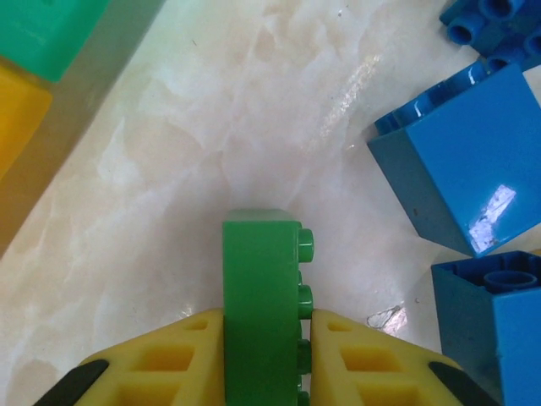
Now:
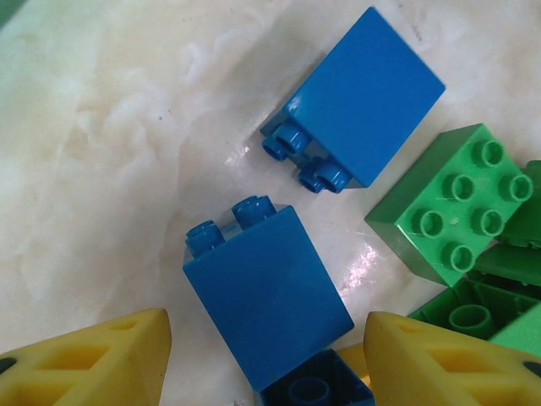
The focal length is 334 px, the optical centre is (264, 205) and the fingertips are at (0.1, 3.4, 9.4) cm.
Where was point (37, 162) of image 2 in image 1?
[231, 66]
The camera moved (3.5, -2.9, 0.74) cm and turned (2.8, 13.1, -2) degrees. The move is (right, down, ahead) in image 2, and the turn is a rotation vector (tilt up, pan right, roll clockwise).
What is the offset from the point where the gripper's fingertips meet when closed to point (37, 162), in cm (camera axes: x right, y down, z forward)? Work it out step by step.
In image 1: (231, 66)
Lens distortion: small
With the camera's turn undone = (231, 66) rotated by (-2.8, -13.1, 2) degrees = (157, 76)
Shift in x = 157 - 37 = 120 px
Pixels from centre = 157 - 264 = -107 px
Depth = (focal length * move right - pixels from centre * move ahead) / shift = (334 * 3.5 - (-107) * 0.74) / 120 = (1169 - (-79.18)) / 120 = 1248.18 / 120 = 10.4 cm
Right of the camera = (x - centre x) * depth / focal length = (37 - 264) * 10.4 / 334 = -7.1 cm
Down from the camera = (y - centre y) * depth / focal length = (162 - 205) * 10.4 / 334 = -1.3 cm
Offset = (right, down, depth) - fingertips = (-7.1, -1.3, 10.4) - (0.1, 3.4, 9.4) = (-7.2, -4.7, 1.0) cm
Between the fingers? no
